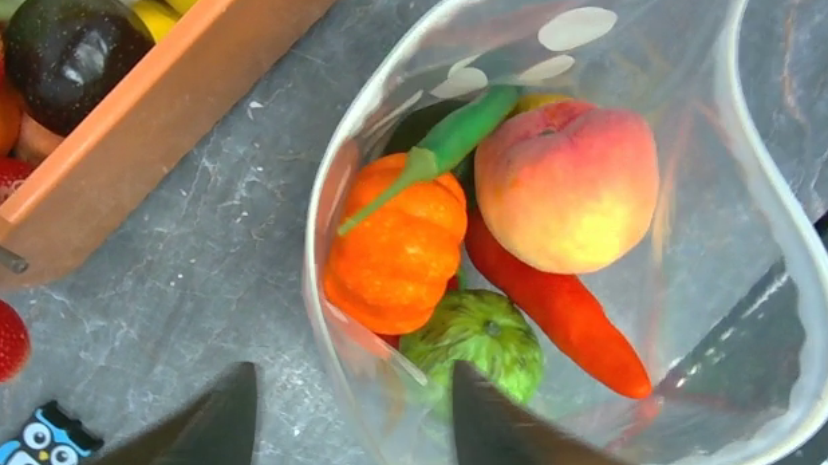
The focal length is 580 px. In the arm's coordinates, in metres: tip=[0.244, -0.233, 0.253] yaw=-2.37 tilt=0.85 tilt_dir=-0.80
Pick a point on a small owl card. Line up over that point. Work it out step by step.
Small owl card: at (42, 448)
Going straight down, the gripper lands at: (357, 329)
Error right in the image ≈ -0.211 m
Error up in the image ≈ -0.086 m
Image right, in the arm's axes = (cos(yaw), sin(yaw)) = (cos(-2.37), sin(-2.37)) = (-0.717, -0.697)
Image up, in the arm's axes = (-sin(yaw), cos(yaw)) = (0.697, -0.717)
Move = error right · image right + error up · image up = -0.211 · (-0.717, -0.697) + (-0.086) · (0.697, -0.717) = (0.091, 0.209) m
New position = tip + move = (0.244, -0.233) + (0.091, 0.209) = (0.335, -0.024) m
Length of the move = √(0.091² + 0.209²) = 0.228 m
Lined up already (within 0.02 m)? 0.228 ≥ 0.02, so no
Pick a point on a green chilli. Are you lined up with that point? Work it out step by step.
Green chilli: at (446, 136)
Going straight down, the gripper lands at: (357, 329)
Error right in the image ≈ 0.038 m
Error up in the image ≈ 0.082 m
Image right, in the arm's axes = (cos(yaw), sin(yaw)) = (cos(-2.37), sin(-2.37)) = (-0.717, -0.697)
Image up, in the arm's axes = (-sin(yaw), cos(yaw)) = (0.697, -0.717)
Move = error right · image right + error up · image up = 0.038 · (-0.717, -0.697) + 0.082 · (0.697, -0.717) = (0.030, -0.085) m
New position = tip + move = (0.244, -0.233) + (0.030, -0.085) = (0.274, -0.318) m
Length of the move = √(0.030² + (-0.085)²) = 0.090 m
Lined up (within 0.02 m)? 0.090 ≥ 0.02, so no
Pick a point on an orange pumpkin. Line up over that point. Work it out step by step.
Orange pumpkin: at (398, 249)
Going straight down, the gripper lands at: (357, 329)
Error right in the image ≈ 0.017 m
Error up in the image ≈ 0.035 m
Image right, in the arm's axes = (cos(yaw), sin(yaw)) = (cos(-2.37), sin(-2.37)) = (-0.717, -0.697)
Image up, in the arm's axes = (-sin(yaw), cos(yaw)) = (0.697, -0.717)
Move = error right · image right + error up · image up = 0.017 · (-0.717, -0.697) + 0.035 · (0.697, -0.717) = (0.012, -0.037) m
New position = tip + move = (0.244, -0.233) + (0.012, -0.037) = (0.256, -0.270) m
Length of the move = √(0.012² + (-0.037)²) = 0.039 m
Lined up already (within 0.02 m)? 0.039 ≥ 0.02, so no
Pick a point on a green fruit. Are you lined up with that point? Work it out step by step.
Green fruit: at (478, 345)
Going straight down, the gripper lands at: (357, 329)
Error right in the image ≈ 0.058 m
Error up in the image ≈ -0.009 m
Image right, in the arm's axes = (cos(yaw), sin(yaw)) = (cos(-2.37), sin(-2.37)) = (-0.717, -0.697)
Image up, in the arm's axes = (-sin(yaw), cos(yaw)) = (0.697, -0.717)
Move = error right · image right + error up · image up = 0.058 · (-0.717, -0.697) + (-0.009) · (0.697, -0.717) = (-0.048, -0.034) m
New position = tip + move = (0.244, -0.233) + (-0.048, -0.034) = (0.196, -0.267) m
Length of the move = √((-0.048)² + (-0.034)²) = 0.059 m
Lined up (within 0.02 m)? 0.059 ≥ 0.02, so no
